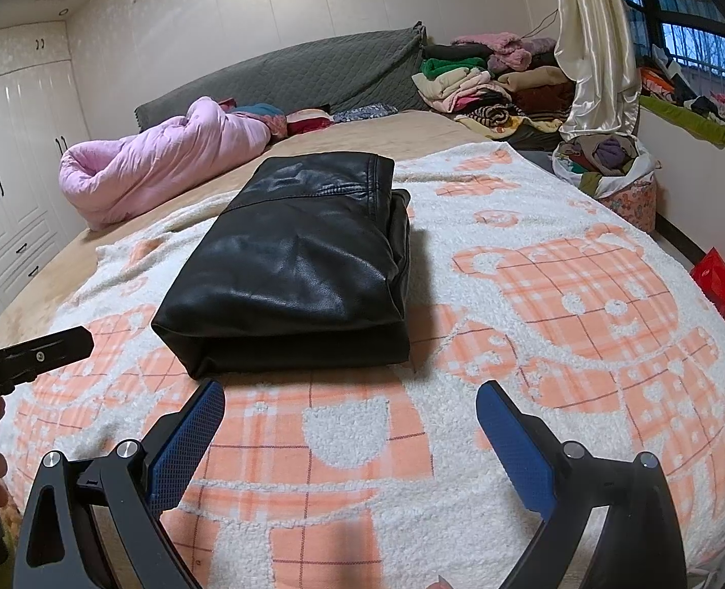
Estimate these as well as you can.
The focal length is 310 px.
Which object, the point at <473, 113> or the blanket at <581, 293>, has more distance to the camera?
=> the point at <473, 113>
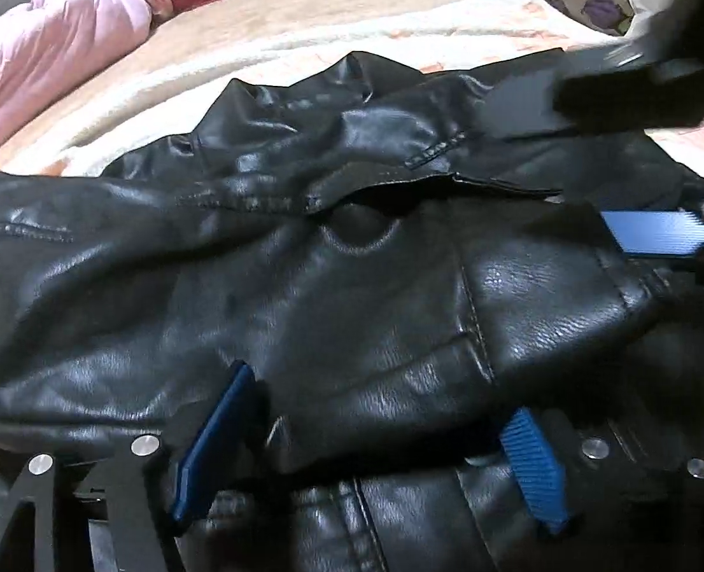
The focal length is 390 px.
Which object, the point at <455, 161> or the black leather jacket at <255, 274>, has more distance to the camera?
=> the point at <455, 161>
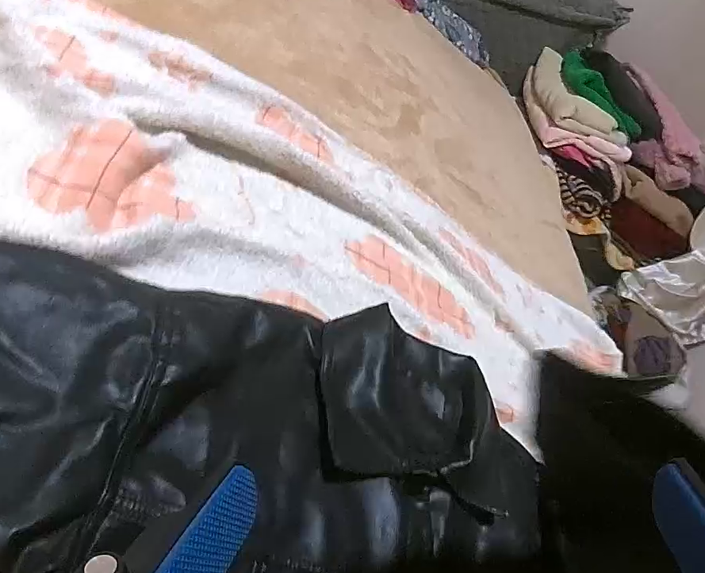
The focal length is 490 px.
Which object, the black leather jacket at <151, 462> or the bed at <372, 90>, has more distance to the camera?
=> the bed
